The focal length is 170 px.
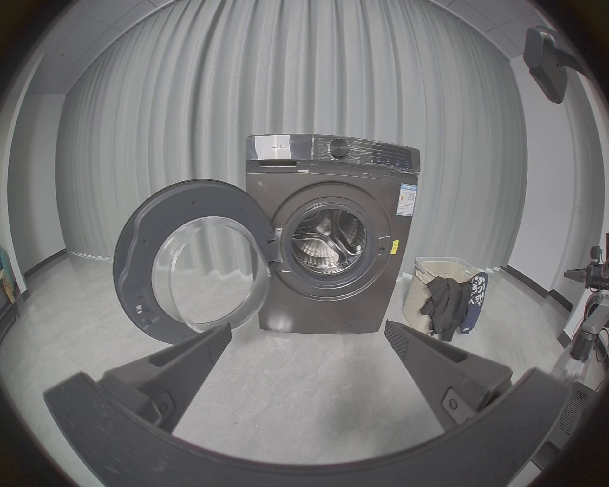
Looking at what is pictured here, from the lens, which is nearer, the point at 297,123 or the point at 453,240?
the point at 297,123

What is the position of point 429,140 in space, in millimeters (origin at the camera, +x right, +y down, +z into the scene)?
(904, -742, 879)

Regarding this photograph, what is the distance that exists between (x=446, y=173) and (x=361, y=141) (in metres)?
1.097

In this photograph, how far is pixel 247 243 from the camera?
43.9 centimetres

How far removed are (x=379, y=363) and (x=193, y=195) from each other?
89.2 centimetres

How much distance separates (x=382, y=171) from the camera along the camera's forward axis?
18.82 inches

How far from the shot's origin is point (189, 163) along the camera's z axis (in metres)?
0.910

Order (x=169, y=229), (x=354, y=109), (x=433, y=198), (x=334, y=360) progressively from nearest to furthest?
(x=169, y=229) → (x=334, y=360) → (x=354, y=109) → (x=433, y=198)

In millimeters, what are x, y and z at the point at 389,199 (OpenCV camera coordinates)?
(290, -149, 512)

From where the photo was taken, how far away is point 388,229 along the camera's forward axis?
553mm

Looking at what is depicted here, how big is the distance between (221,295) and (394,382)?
73.4cm

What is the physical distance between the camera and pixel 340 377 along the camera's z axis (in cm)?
53.9

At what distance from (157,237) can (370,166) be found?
597 millimetres

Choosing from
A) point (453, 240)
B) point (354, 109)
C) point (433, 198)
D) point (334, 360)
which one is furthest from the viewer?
point (453, 240)

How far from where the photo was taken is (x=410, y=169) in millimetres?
463

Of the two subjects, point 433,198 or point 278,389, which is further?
point 433,198

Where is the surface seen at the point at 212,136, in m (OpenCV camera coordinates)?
(-0.603, -0.702, 0.880)

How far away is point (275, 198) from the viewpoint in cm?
53.1

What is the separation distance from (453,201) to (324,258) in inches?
45.60

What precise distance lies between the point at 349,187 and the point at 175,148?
4.054ft

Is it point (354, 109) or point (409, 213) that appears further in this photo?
point (354, 109)

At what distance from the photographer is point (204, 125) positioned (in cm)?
84.5

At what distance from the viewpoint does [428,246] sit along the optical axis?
46.79 inches
